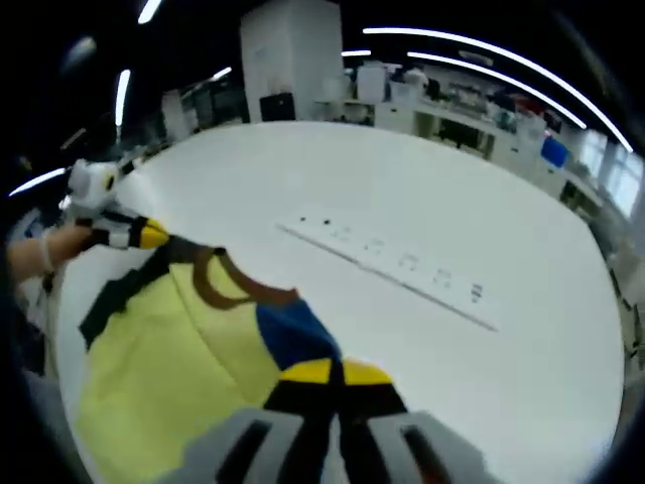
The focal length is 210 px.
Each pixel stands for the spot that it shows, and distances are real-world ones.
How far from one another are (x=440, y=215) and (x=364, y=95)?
2.115 meters

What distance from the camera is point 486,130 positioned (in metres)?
1.311

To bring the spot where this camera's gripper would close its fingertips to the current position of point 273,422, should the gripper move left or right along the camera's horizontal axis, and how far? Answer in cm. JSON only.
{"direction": "left", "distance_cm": 3.1}

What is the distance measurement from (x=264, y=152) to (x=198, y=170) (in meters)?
0.212

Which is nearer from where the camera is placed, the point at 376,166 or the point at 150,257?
the point at 150,257

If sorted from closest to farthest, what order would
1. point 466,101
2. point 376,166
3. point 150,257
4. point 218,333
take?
point 218,333 → point 150,257 → point 376,166 → point 466,101

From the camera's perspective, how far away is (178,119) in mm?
3263

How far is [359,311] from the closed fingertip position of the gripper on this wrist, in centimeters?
6.5

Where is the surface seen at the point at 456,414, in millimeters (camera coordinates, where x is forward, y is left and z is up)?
(114, -100, -126)

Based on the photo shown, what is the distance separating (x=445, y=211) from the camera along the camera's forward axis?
0.977 ft

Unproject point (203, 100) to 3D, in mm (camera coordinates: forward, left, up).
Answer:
(3261, 3095, 3828)

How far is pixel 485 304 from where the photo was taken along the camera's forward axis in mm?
182

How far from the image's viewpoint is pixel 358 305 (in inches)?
7.66

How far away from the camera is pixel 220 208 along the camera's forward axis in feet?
1.072

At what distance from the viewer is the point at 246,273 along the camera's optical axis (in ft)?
0.737

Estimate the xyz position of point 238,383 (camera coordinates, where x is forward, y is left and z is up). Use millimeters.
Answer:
(138, 76, -100)

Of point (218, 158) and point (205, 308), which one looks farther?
point (218, 158)

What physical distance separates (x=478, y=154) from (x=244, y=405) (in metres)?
3.482

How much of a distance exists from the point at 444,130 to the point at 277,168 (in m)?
2.951

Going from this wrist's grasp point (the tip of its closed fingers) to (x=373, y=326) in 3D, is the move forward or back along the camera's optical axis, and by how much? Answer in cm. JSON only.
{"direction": "forward", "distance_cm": 5.1}

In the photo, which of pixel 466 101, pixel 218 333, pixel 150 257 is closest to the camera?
pixel 218 333

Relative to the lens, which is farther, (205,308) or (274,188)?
(274,188)

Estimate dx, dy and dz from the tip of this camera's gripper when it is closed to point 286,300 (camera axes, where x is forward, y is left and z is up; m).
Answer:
(0.046, 0.050, 0.020)

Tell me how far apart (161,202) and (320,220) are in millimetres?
434

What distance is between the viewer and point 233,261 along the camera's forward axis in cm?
23.8

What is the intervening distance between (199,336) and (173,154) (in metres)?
1.140

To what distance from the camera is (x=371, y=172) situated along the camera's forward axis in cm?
38.9
